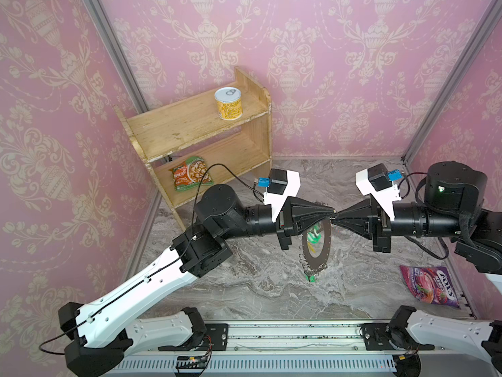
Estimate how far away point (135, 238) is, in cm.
100.8
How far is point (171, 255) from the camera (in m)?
0.431
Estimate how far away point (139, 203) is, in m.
1.033
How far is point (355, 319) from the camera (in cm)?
78.0
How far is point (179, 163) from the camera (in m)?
0.920
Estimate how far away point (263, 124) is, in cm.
85.2
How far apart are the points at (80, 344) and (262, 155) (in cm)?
71.3
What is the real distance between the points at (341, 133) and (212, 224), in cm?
92.1
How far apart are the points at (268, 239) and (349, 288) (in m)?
0.326
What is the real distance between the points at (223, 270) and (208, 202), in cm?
57.0
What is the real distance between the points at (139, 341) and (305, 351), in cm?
46.4
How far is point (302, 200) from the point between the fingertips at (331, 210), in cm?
5.8
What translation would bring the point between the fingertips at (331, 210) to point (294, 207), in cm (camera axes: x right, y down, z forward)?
-6.9, -0.8, -2.0
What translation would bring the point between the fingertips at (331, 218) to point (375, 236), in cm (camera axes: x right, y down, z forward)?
7.0, 2.5, -3.7
